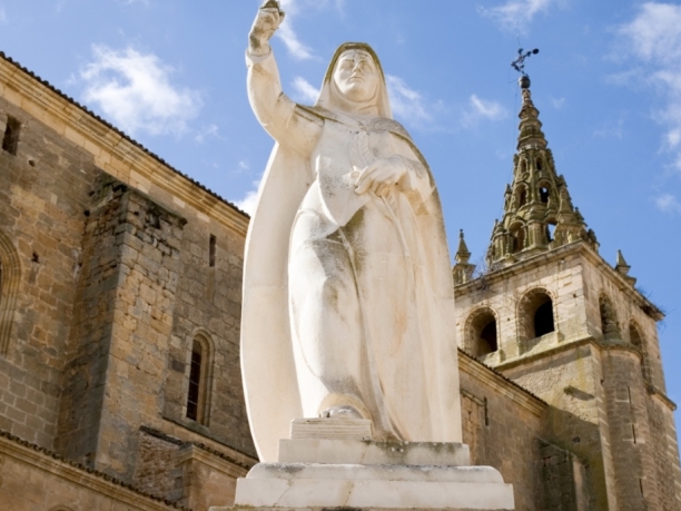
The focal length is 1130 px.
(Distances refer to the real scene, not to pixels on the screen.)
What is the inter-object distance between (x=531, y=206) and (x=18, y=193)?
22272 millimetres

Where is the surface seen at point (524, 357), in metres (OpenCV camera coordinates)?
(4.88, 2.71, 30.00)

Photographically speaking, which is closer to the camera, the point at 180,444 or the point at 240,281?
the point at 180,444

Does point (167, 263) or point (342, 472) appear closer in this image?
point (342, 472)

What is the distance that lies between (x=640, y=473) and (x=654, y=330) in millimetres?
7677

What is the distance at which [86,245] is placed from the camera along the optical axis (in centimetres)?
1633

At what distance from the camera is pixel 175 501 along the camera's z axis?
43.7ft

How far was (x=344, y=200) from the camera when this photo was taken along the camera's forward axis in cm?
440

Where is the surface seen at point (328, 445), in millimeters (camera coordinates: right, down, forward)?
(-38, 627, 3734)

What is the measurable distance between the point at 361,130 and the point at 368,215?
50 cm

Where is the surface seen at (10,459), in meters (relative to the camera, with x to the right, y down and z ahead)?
(-3.19, 1.97, 10.98)

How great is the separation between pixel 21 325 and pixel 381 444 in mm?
12038

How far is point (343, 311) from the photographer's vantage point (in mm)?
4145

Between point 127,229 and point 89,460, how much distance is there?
11.0 feet

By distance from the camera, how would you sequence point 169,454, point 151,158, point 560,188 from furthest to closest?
point 560,188 → point 151,158 → point 169,454

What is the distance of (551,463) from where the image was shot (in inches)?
1077

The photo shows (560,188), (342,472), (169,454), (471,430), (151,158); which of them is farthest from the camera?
(560,188)

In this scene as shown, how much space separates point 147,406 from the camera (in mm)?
14702

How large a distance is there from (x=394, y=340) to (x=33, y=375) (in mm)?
11478

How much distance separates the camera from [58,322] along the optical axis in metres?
15.5

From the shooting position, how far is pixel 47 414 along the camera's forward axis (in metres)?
14.8

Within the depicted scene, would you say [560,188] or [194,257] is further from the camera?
[560,188]

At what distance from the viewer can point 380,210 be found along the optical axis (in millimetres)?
4425
